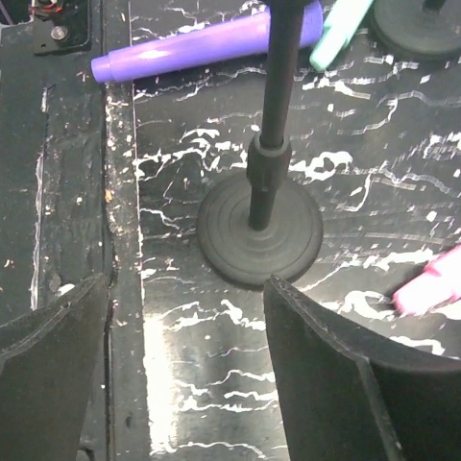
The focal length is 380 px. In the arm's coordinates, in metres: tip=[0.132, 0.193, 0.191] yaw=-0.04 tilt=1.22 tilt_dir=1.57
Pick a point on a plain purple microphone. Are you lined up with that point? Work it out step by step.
Plain purple microphone: at (239, 37)
Where the gripper would land, going straight down: (210, 330)
Gap right in the image ≈ 0.036 m
Gap up in the image ≈ 0.275 m
Image right, in the arm's axes = (cos(yaw), sin(yaw)) = (cos(-0.04), sin(-0.04)) = (0.999, -0.040)
Image up, in the arm's axes = (-sin(yaw), cos(yaw)) = (0.040, 0.999)
Move = gap right × image right + gap up × image up = 0.036 × (0.999, -0.040) + 0.275 × (0.040, 0.999) = (0.047, 0.273) m
Goal = tip + move = (0.132, 0.193) + (0.047, 0.273) = (0.179, 0.466) m
Length of the move = √(0.047² + 0.273²) = 0.277 m
Lined up (within 0.02 m)? 0.277 ≥ 0.02, so no
